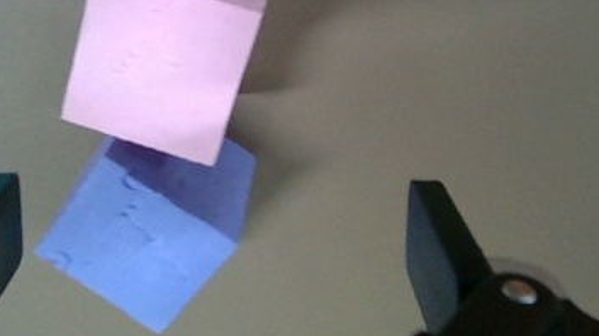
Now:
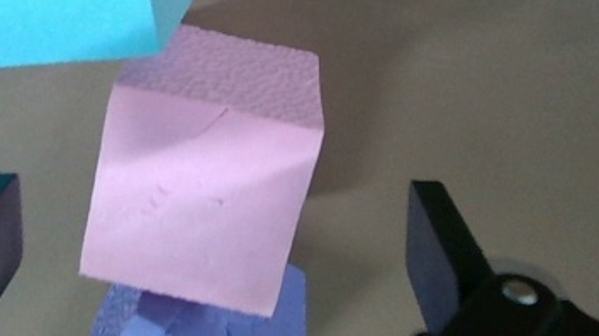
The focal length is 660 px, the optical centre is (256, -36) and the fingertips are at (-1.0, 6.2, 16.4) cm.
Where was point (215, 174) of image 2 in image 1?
[174, 43]
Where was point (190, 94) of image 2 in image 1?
out of view
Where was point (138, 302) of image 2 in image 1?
[108, 149]
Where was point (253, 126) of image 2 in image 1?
[206, 5]
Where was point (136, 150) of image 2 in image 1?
[112, 18]
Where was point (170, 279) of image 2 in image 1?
[132, 128]
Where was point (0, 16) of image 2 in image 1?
out of view
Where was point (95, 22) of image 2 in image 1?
out of view
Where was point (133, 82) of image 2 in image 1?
out of view
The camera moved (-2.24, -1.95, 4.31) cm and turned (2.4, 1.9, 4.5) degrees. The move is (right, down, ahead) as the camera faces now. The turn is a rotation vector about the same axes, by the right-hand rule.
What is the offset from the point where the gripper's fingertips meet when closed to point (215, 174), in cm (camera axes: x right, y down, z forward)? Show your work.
Same point in image 1: (174, 43)
Lens distortion: small
Without the rotation = (174, 43) rotated by (-2.4, -1.9, -4.5) degrees = (159, 79)
Parallax in y = 79 - 174 = -95 px
Pixels from centre = 79 - (-36) = 115 px
Depth = (focal length · move down - pixels from centre · move ahead) / parallax = (660 · (-1.95) - 115 · 4.31) / (-95) = (-1287 - 495.65) / (-95) = -1782.65 / (-95) = 18.8 cm
Right of the camera = (x - centre x) · depth / focal length = (215 - 256) · 18.8 / 660 = -1.2 cm
Down from the camera = (y - centre y) · depth / focal length = (174 - (-36)) · 18.8 / 660 = 6.0 cm
Offset = (right, down, depth) - fingertips = (-1.2, 6.0, 18.8) - (-1.0, 6.2, 16.4) = (-0.2, -0.2, 2.4) cm
Between the fingers? no
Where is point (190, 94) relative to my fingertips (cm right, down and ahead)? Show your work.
Same point in image 1: out of view, so can't triangulate
Depth by eye ≈ 18.5 cm
Right of the camera = (x - centre x) · depth / focal length = (190 - 256) · 18.5 / 660 = -1.9 cm
Down from the camera = (y - centre y) · depth / focal length = (94 - (-36)) · 18.5 / 660 = 3.6 cm
Offset = (right, down, depth) - fingertips = (-1.9, 3.6, 18.5) - (-1.0, 6.2, 16.4) = (-0.9, -2.6, 2.1) cm
Between the fingers? no
